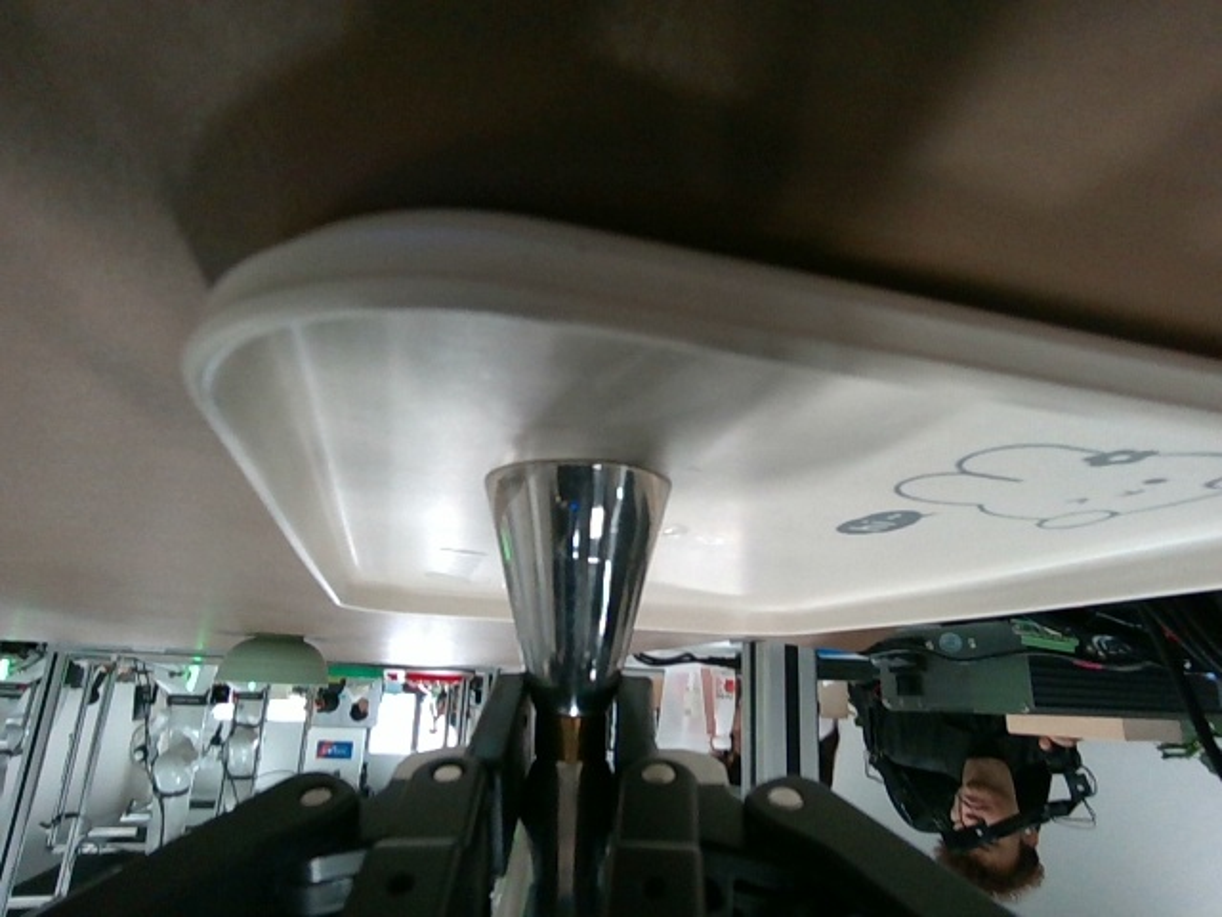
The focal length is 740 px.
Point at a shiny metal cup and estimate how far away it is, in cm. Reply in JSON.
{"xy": [579, 524], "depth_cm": 14.3}
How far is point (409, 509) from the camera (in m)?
0.19
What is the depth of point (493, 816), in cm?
12.3
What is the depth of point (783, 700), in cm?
50.4
